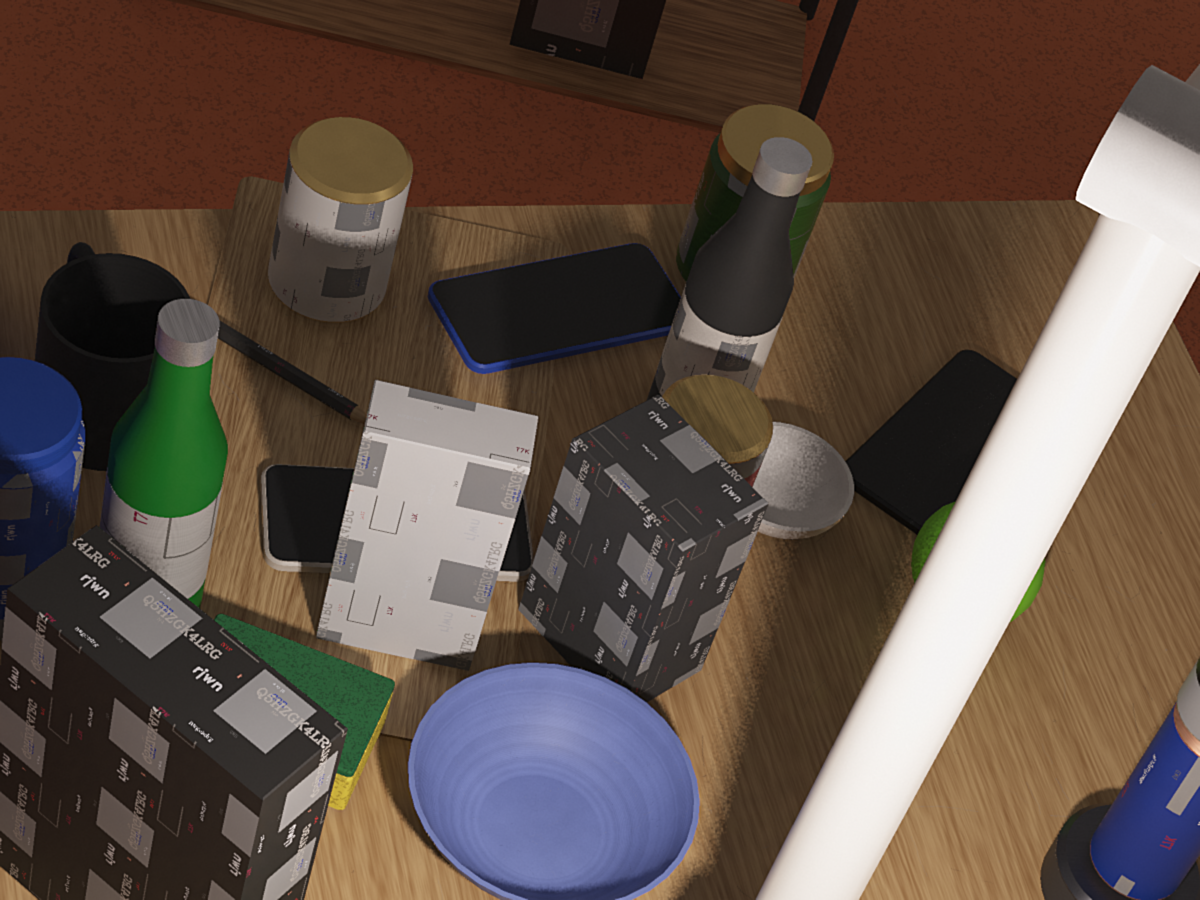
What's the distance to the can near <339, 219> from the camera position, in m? From the viewpoint of this photo, the can near <339, 219> is 1.62 meters away.
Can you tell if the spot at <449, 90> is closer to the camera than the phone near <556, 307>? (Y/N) N
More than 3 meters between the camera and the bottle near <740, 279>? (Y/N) N
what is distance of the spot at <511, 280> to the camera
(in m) Measured from the camera, the spot at <511, 280> is 1.74 meters away.
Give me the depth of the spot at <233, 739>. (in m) The camera sees the spot at <233, 739> at a depth of 1.21 meters.
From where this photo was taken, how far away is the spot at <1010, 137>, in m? The spot at <1010, 137> has a depth from the camera of 3.24 meters.
